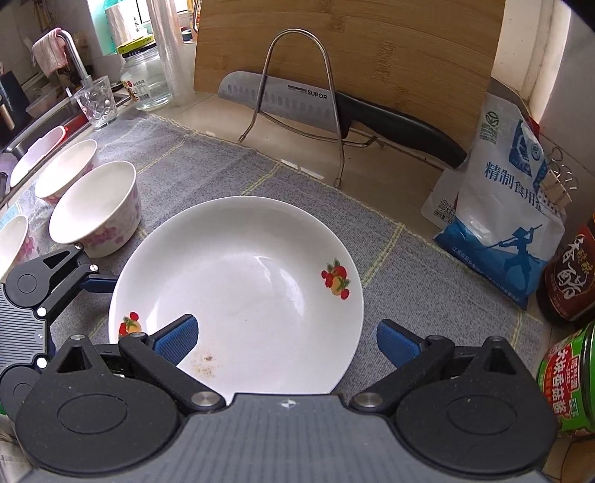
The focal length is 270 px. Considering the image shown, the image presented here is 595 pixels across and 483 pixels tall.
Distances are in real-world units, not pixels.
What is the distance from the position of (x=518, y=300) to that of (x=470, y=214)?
0.089 metres

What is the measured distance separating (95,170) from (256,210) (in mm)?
200

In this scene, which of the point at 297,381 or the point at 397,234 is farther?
the point at 397,234

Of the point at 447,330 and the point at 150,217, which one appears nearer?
the point at 447,330

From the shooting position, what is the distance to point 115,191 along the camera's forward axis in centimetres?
25.9

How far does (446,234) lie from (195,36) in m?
0.497

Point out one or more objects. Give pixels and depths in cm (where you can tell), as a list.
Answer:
- glass (97, 102)
- salt bag (498, 201): 17.7 cm
- wire rack (298, 104)

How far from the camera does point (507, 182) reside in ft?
0.563

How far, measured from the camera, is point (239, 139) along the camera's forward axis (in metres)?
0.325

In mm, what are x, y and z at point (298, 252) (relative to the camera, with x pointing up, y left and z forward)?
(1, -9, 213)

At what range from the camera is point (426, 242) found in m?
0.227

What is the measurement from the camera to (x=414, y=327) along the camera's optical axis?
187 mm

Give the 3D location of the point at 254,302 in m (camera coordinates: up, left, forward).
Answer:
(-0.036, 0.025, 0.203)

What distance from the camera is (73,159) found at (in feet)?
0.978

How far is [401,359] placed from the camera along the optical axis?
0.104 metres

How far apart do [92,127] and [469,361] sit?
68.4cm

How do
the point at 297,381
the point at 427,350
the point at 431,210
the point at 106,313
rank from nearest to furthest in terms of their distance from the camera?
the point at 427,350 → the point at 297,381 → the point at 106,313 → the point at 431,210

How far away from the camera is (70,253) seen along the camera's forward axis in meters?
0.177
